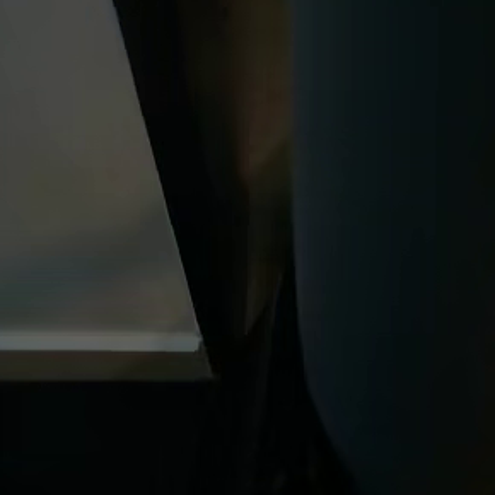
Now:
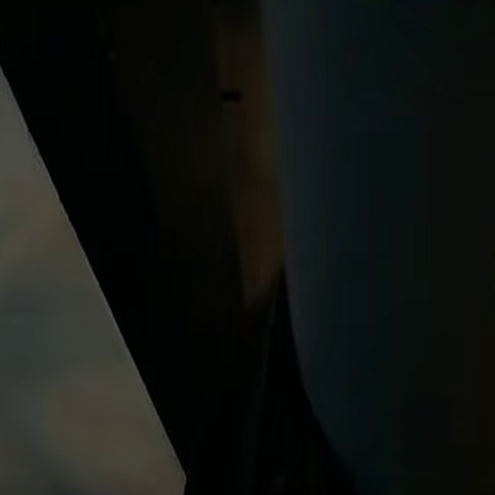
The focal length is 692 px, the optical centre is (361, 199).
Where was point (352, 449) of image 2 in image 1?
on the gripper
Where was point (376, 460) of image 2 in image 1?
on the gripper
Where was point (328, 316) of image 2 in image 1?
on the gripper
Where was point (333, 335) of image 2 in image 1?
on the gripper
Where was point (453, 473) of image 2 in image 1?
on the gripper
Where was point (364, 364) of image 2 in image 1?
on the gripper
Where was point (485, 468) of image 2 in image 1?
on the gripper
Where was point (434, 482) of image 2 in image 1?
on the gripper
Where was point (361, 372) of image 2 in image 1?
on the gripper
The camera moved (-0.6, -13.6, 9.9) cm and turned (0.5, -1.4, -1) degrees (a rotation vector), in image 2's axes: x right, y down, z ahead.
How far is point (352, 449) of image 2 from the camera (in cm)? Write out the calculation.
Same point in image 1: it moves with the camera, so can't triangulate
Estimated depth ≈ 6.8 cm
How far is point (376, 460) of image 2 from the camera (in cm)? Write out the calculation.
Same point in image 1: it moves with the camera, so can't triangulate
Estimated depth ≈ 6.7 cm
